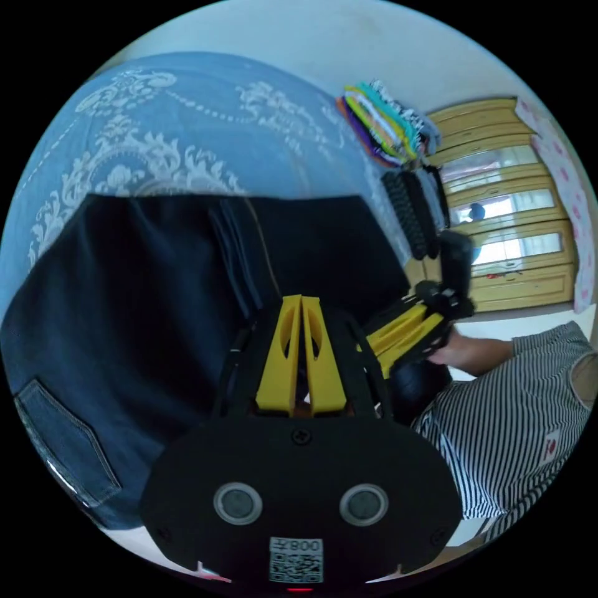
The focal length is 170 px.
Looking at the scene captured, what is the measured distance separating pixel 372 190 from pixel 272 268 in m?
0.714

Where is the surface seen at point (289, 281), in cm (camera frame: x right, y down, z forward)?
(-1.8, -3.9, 28.4)

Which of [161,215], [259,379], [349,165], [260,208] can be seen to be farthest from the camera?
[349,165]

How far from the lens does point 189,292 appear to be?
7.58 inches

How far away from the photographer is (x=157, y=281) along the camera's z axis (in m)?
0.169

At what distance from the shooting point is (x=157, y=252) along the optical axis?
16.6 cm

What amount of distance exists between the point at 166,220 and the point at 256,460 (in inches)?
10.20

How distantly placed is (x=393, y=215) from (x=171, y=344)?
3.433ft

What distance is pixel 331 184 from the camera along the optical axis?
45.6 cm

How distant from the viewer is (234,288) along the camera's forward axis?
9.03 inches

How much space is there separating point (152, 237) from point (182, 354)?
0.151m

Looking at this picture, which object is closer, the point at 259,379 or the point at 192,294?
the point at 259,379

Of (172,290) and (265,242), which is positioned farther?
(265,242)

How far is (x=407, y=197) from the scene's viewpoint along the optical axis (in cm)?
72.3

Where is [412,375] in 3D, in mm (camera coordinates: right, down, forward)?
(362, 230, 478)

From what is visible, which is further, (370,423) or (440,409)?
(440,409)

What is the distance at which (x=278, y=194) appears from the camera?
1.068 feet

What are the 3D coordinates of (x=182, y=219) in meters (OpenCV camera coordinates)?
(-0.157, -0.113, 0.183)

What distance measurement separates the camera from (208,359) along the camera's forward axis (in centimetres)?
20.1

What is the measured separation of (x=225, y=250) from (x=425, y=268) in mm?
2520

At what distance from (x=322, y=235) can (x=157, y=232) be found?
0.291 m

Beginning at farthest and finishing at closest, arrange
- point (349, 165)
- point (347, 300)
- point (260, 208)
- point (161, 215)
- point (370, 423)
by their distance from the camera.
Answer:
point (349, 165), point (347, 300), point (260, 208), point (161, 215), point (370, 423)

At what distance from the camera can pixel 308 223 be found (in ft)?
1.048
